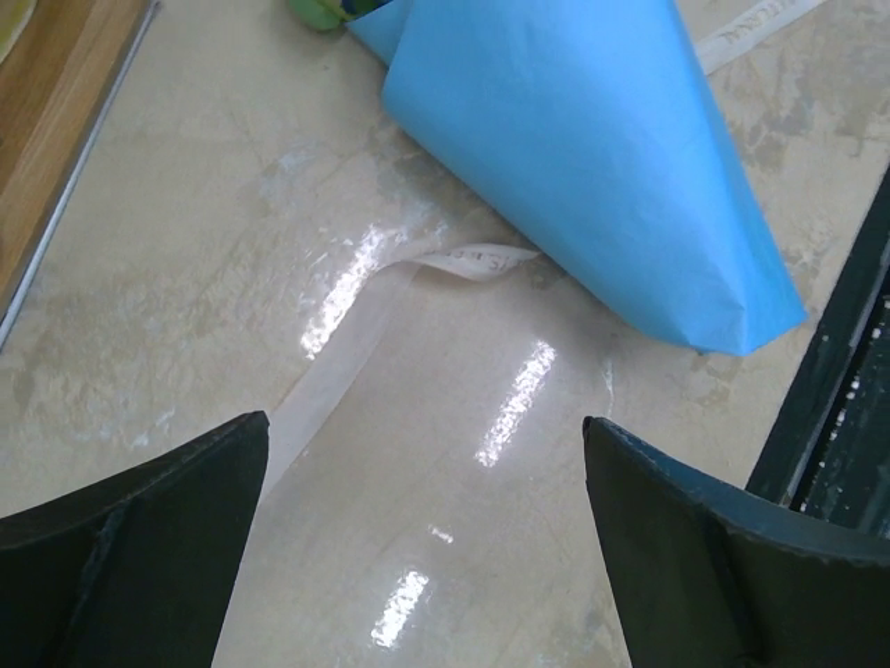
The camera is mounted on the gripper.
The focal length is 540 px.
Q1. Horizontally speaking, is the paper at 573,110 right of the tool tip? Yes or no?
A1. Yes.

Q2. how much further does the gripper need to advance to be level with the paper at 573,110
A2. Estimated 143 mm.

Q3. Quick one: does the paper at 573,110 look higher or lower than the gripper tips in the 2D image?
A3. The paper at 573,110 is higher in the 2D image.

